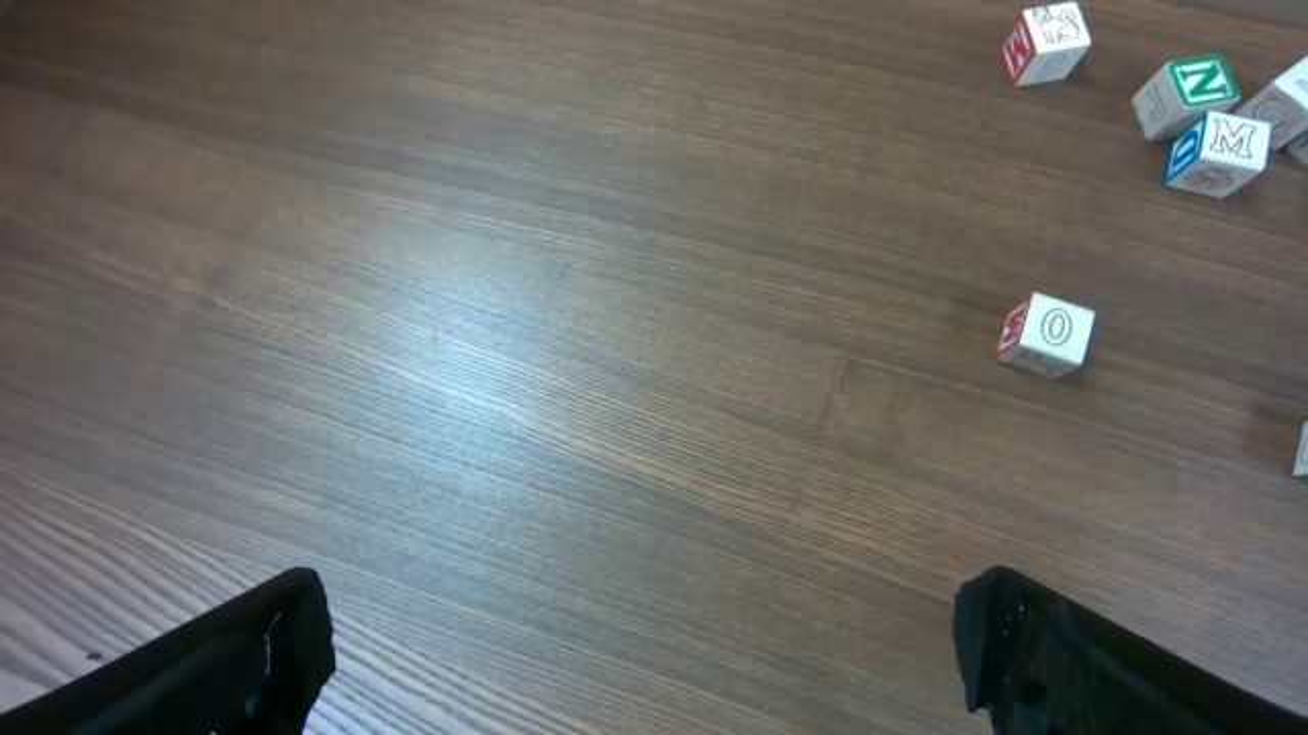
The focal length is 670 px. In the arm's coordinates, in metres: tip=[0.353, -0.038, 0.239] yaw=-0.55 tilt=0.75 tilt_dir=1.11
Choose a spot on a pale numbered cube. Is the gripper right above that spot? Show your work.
Pale numbered cube: pixel (1219, 150)
Where the gripper would land: (690, 580)
Error right in the picture: about 0.286 m
Error up in the picture: about 0.224 m
Picture right, in the arm's axes = (cos(yaw), sin(yaw)) = (cos(-0.55), sin(-0.55)) = (0.853, -0.523)
Picture up, in the arm's axes = (-sin(yaw), cos(yaw)) = (0.523, 0.853)
Move = error right * picture right + error up * picture up = 0.286 * (0.853, -0.523) + 0.224 * (0.523, 0.853) = (0.361, 0.041) m
New position = tip + move = (0.353, -0.038) + (0.361, 0.041) = (0.714, 0.003) m
Distance to move = sqrt(0.361^2 + 0.041^2) = 0.363 m
Lined up (within 0.02 m)? 0.363 >= 0.02, so no
